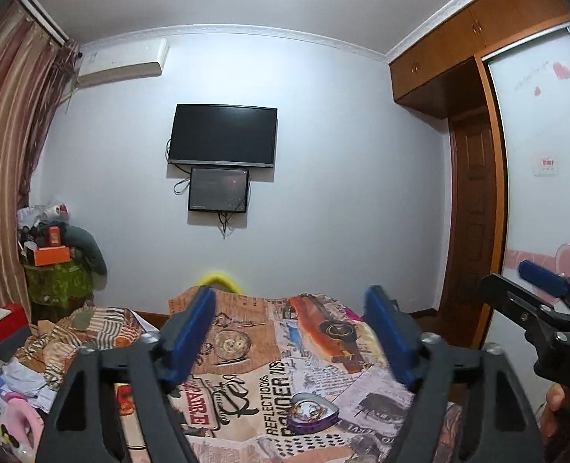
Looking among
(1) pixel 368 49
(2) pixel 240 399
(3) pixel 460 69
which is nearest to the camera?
(2) pixel 240 399

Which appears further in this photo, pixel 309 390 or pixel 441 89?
pixel 441 89

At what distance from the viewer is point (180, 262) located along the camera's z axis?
1.565 metres

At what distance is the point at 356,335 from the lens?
0.858 meters

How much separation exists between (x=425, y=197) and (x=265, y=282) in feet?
5.192

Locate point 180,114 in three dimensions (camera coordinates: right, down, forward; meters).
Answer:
(-0.719, -0.796, 1.406)

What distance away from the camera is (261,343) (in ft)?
2.421

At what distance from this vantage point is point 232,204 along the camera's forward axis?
5.038 ft

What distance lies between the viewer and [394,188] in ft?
6.061

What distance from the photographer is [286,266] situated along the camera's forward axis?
1.721 m

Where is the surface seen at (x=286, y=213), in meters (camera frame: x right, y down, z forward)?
(0.008, -0.129, 1.685)

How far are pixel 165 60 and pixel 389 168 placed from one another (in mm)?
2055

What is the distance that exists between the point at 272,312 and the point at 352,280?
3.352 ft

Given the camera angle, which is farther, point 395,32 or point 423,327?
point 423,327

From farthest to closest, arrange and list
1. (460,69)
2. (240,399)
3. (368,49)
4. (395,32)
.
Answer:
(368,49)
(395,32)
(460,69)
(240,399)

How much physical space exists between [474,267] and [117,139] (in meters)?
3.042

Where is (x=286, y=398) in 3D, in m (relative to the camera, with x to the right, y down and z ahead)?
(0.000, 0.365, 0.435)

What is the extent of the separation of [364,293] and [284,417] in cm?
165.1

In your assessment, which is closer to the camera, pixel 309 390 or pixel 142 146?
pixel 309 390

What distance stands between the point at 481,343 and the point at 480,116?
1.830m

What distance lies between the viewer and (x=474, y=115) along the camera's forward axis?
1484mm

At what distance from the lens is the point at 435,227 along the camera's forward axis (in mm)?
1975

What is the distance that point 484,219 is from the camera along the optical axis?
148.9cm
